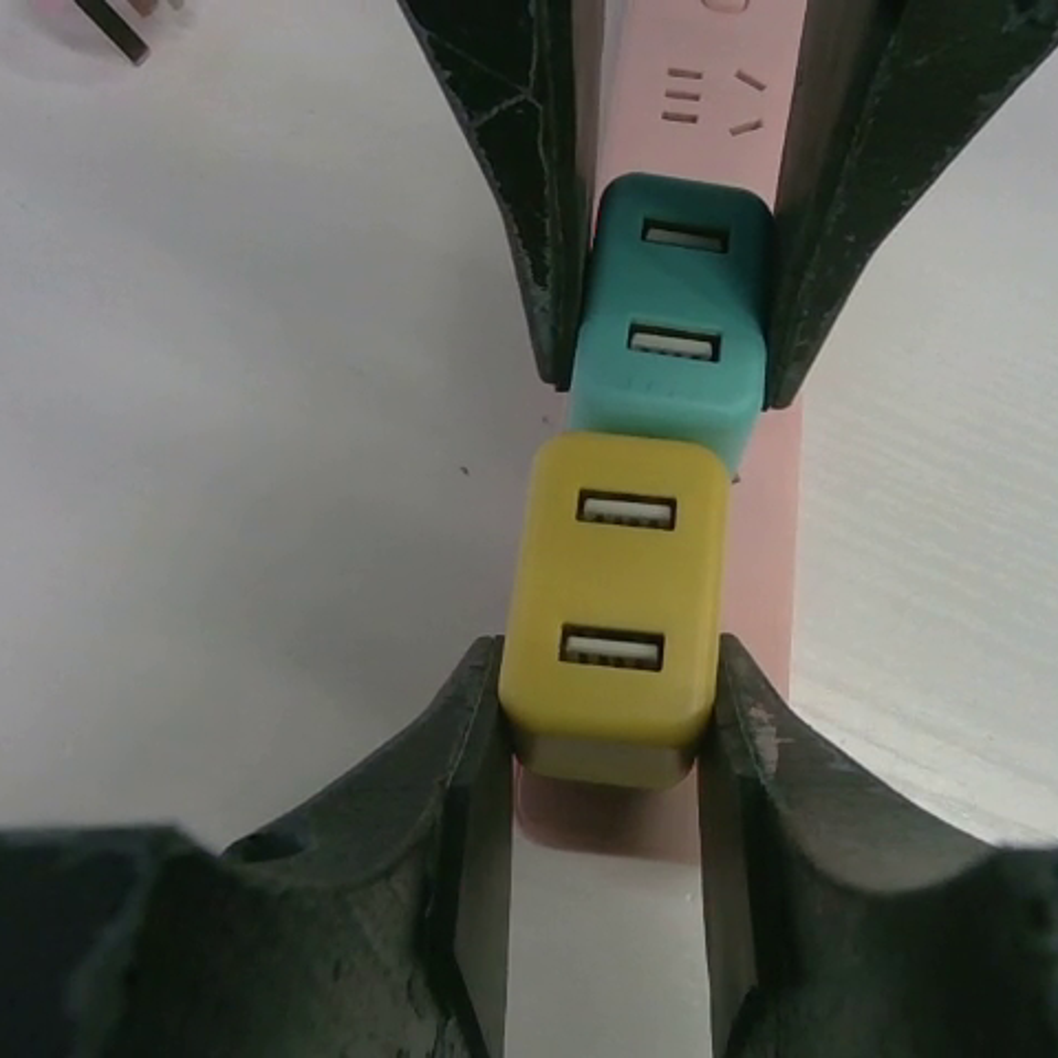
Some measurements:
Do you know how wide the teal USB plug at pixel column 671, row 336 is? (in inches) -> 0.9in
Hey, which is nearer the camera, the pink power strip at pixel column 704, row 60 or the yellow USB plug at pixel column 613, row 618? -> The yellow USB plug, by the look of it.
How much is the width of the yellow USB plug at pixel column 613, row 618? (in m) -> The yellow USB plug at pixel column 613, row 618: about 0.024m.
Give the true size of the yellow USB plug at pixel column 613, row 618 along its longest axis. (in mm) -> That's around 43mm.
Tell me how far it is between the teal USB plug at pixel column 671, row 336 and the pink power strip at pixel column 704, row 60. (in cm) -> Approximately 10.9cm.
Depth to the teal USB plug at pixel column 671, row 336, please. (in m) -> 0.126m, roughly.
